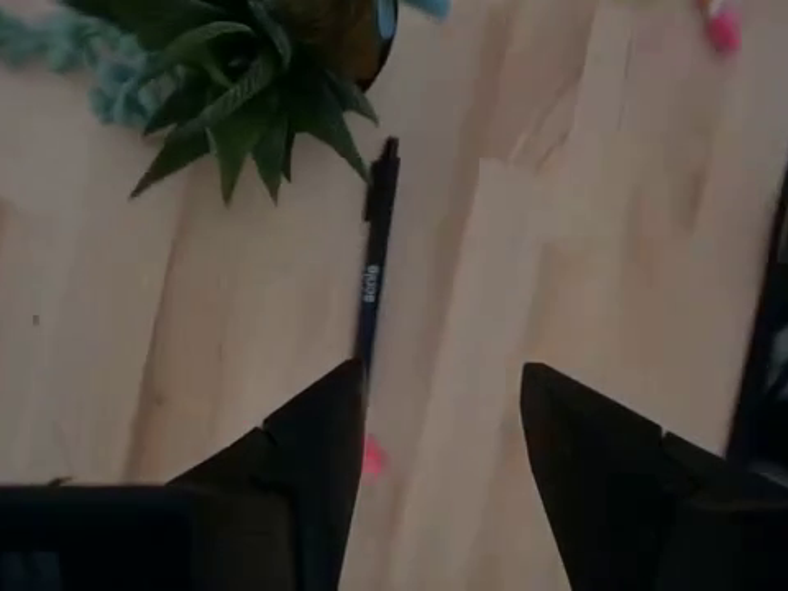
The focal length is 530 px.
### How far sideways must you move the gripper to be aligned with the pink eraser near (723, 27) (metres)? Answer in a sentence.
To be in line with the pink eraser near (723, 27), the fingertips should slide 0.176 m right.

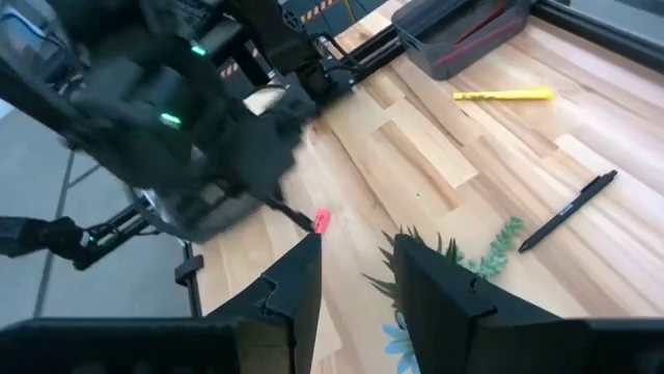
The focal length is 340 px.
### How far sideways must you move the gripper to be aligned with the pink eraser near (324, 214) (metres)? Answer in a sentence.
To be in line with the pink eraser near (324, 214), the fingertips should slide 0.019 m left.

